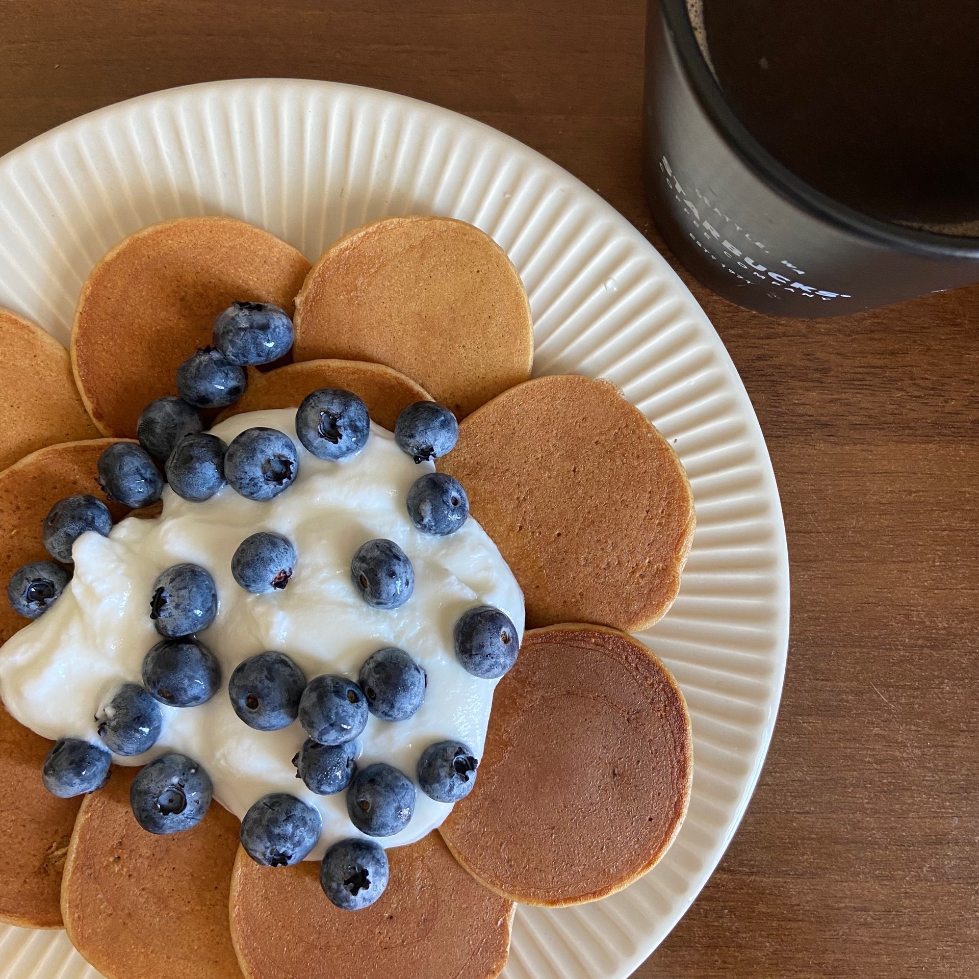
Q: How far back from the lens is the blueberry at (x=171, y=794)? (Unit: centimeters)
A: 25.5 centimeters
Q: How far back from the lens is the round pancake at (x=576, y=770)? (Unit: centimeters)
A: 27.4 centimeters
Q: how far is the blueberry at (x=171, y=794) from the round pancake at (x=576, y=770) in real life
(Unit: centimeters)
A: 9.2 centimeters
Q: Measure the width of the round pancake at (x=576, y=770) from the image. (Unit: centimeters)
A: 6.7 centimeters
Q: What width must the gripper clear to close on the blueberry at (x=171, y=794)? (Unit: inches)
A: 0.7 inches
